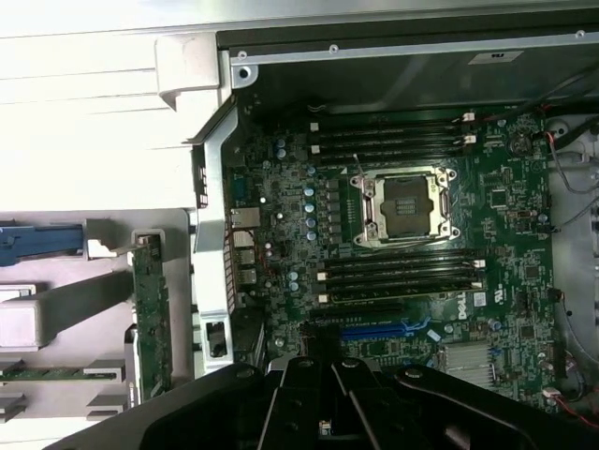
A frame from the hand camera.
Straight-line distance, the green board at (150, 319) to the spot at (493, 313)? 319 millimetres or so.
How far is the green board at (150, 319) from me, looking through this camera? Looks like 308 millimetres.
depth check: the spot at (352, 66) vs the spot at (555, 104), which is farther the spot at (555, 104)
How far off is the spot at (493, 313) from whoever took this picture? That's 357 millimetres.
